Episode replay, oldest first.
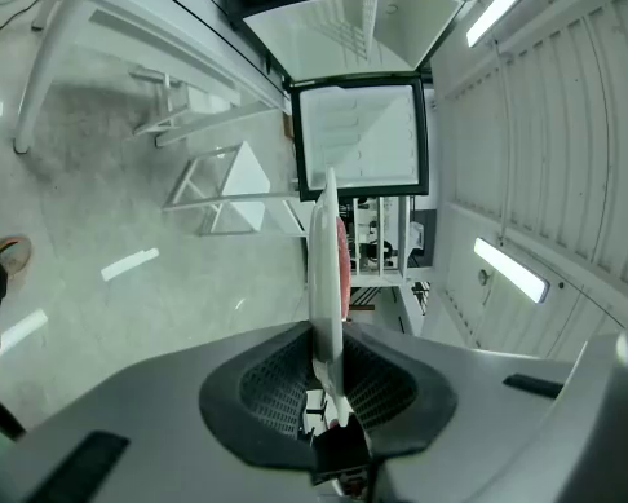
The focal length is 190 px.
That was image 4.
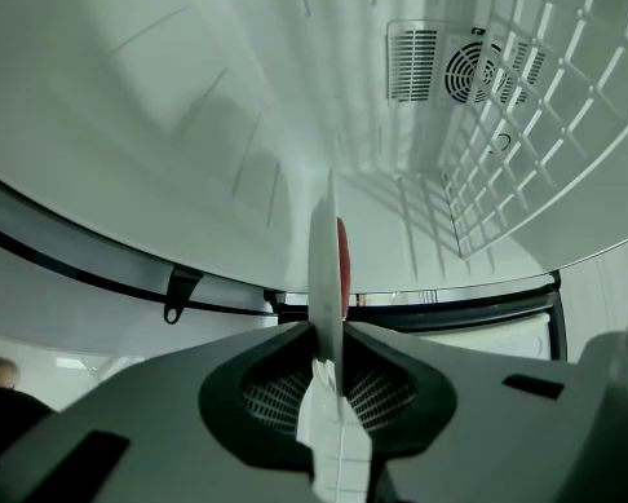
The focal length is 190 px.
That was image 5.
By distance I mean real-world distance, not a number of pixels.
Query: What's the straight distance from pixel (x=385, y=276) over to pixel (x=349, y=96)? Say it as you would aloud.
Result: twenty-four centimetres
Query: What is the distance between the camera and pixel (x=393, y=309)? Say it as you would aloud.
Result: twenty-five centimetres
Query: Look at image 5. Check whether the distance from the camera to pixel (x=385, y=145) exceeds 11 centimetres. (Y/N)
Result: Y
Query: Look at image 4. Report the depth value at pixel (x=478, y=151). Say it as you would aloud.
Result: two hundred eleven centimetres
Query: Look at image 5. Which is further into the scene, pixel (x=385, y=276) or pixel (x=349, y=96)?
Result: pixel (x=385, y=276)
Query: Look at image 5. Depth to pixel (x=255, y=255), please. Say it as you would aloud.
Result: twenty centimetres
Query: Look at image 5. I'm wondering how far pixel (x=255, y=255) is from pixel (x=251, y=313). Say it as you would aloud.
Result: thirteen centimetres
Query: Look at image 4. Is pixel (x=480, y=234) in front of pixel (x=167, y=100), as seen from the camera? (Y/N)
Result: N
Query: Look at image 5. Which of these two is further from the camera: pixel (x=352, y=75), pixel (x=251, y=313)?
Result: pixel (x=251, y=313)
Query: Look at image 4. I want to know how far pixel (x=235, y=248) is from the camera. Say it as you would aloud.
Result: one hundred sixty-four centimetres
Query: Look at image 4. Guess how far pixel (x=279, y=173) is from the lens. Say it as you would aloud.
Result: two hundred fifty-one centimetres
